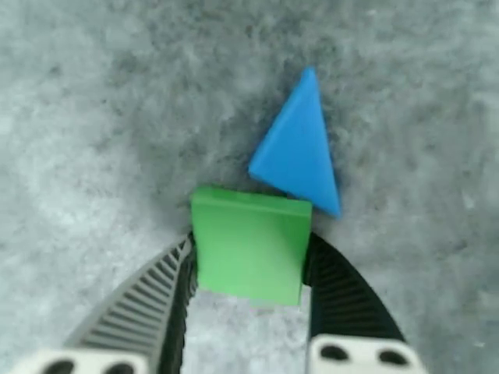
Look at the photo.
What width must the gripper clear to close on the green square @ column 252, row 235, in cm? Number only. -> 3.7
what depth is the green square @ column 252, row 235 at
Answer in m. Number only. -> 0.114
